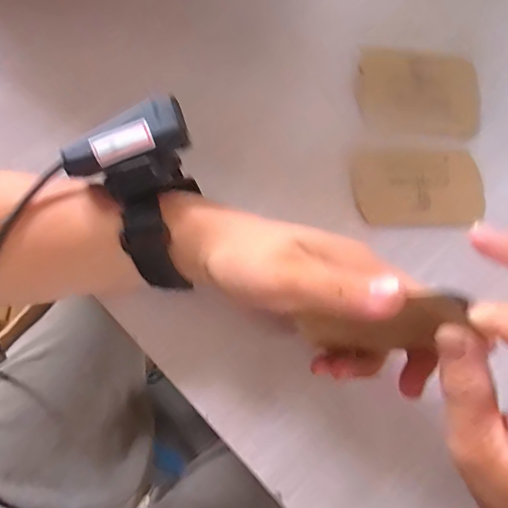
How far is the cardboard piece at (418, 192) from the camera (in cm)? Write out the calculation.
Opposite edges: (351, 187), (483, 187)
True span ≈ 9.8 cm
Span in pixels = 483 − 351 = 132 px
Focal length ≈ 440 px
Depth = focal length × true span ÷ span in pixels = 440 × 9.8 ÷ 132 = 32.7 cm
